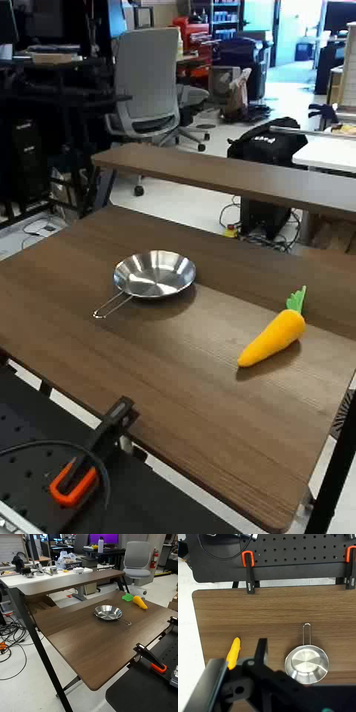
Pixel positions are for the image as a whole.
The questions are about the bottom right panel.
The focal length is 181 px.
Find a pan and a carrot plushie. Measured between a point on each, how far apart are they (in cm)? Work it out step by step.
Pan: pixel (307, 663), depth ≈ 56.8 cm
Carrot plushie: pixel (233, 653), depth ≈ 51.6 cm
Difference across the image ≈ 21.9 cm
Depth difference = 56.8 − 51.6 = 5.2 cm
Total distance = √(difference across the image² + depth difference²) = √(21.9² + 5.2²) = 22.5 cm
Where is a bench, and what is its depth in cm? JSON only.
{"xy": [281, 608], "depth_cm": 52.8}
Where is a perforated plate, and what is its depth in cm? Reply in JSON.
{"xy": [300, 554], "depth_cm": 46.7}
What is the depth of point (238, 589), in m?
0.514
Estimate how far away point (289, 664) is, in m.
0.564
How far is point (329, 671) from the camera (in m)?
0.602
